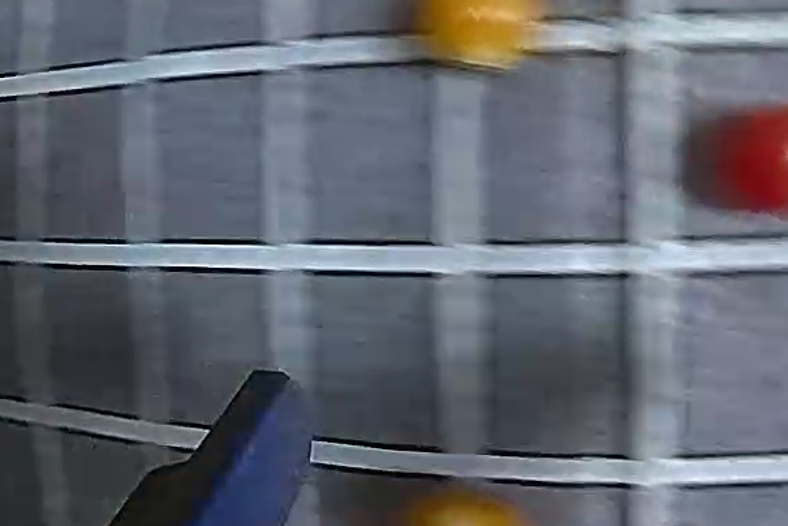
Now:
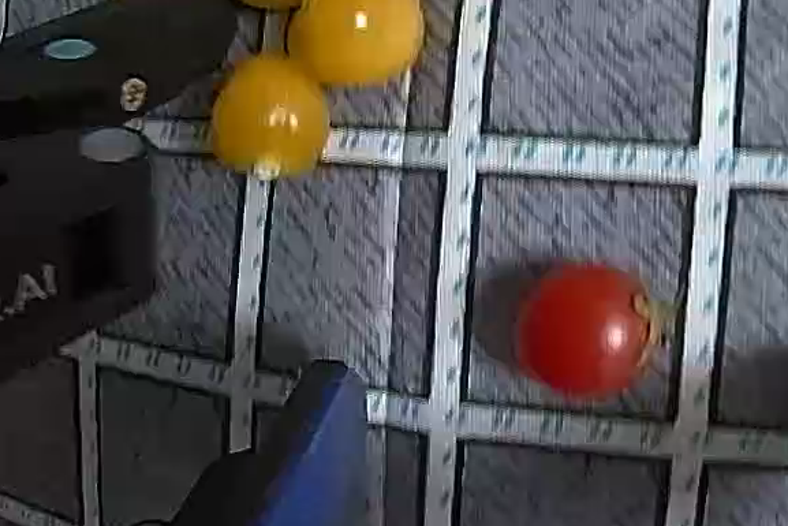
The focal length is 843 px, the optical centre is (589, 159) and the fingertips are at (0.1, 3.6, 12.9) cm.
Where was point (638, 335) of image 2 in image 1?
out of view
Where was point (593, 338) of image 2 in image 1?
[783, 170]
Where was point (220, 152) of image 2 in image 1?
[444, 51]
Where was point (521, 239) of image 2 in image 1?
[706, 98]
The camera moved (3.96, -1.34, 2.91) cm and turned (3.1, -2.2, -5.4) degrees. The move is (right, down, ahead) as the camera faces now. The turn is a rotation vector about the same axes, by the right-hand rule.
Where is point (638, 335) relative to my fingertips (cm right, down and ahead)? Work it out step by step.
Match in image 1: out of view, so can't triangulate
Estimated depth ≈ 12.2 cm
Right of the camera = (x - centre x) · depth / focal length = (638 - 589) · 12.2 / 843 = 0.7 cm
Down from the camera = (y - centre y) · depth / focal length = (335 - 159) · 12.2 / 843 = 2.5 cm
From the fingertips = (right, down, depth) - fingertips = (0.7, 2.5, 12.2) - (0.1, 3.6, 12.9) = (0.6, -1.1, -0.7) cm
Between the fingers? maybe
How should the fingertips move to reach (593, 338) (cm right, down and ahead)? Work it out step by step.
Match in image 1: (783, 170)
Lens distortion: small
Without the rotation = (783, 170) rotated by (-3.1, 2.2, 5.4) degrees = (814, 236)
Disparity in x = 814 - 593 = 221 px
Pixels from centre = 814 - 589 = 225 px
Depth = (focal length · move right - pixels from centre · move ahead) / disparity = (843 · 3.96 - 225 · 2.91) / 221 = (3338.28 - 654.75) / 221 = 2683.53 / 221 = 12.1 cm
Right of the camera = (x - centre x) · depth / focal length = (593 - 589) · 12.1 / 843 = 0.1 cm
Down from the camera = (y - centre y) · depth / focal length = (338 - 159) · 12.1 / 843 = 2.6 cm
From the fingertips = (right, down, depth) - fingertips = (0.1, 2.6, 12.1) - (0.1, 3.6, 12.9) = (0.0, -1.0, -0.8) cm
Between the fingers? maybe
